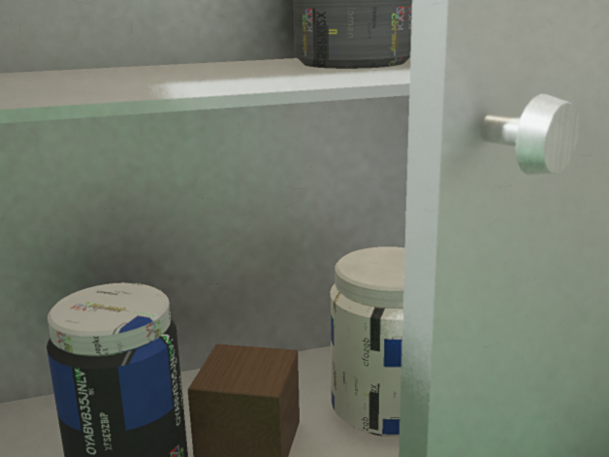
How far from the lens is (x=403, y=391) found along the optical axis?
272 millimetres

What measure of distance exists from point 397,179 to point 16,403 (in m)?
0.337

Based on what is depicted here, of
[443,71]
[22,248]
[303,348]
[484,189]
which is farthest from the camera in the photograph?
[303,348]

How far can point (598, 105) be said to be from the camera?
30.9cm

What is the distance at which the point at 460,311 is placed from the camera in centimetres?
26.4

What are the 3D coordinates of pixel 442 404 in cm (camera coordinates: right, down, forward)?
(5.5, 7.0, 27.1)

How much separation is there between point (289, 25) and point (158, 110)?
0.656ft

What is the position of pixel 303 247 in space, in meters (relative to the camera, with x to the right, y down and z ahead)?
(-0.001, 0.015, 0.543)

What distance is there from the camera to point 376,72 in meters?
0.400

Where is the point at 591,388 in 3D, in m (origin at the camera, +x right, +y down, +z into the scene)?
(0.161, 0.090, 0.384)

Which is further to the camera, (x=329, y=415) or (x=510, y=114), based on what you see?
(x=329, y=415)

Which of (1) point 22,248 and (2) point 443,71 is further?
(1) point 22,248

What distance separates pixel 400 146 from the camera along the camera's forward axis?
54.1 centimetres

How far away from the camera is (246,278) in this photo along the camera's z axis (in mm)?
536

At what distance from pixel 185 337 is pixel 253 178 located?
0.137m

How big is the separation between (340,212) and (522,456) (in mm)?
253

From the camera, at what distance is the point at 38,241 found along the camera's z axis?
0.479 m

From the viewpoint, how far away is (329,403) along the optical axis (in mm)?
498

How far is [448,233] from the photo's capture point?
9.69 inches

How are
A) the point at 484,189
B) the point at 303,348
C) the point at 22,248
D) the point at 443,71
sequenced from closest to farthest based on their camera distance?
the point at 443,71, the point at 484,189, the point at 22,248, the point at 303,348

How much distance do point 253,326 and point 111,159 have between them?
0.175 meters

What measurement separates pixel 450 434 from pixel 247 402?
16.1cm

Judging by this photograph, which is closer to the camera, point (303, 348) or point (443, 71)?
point (443, 71)
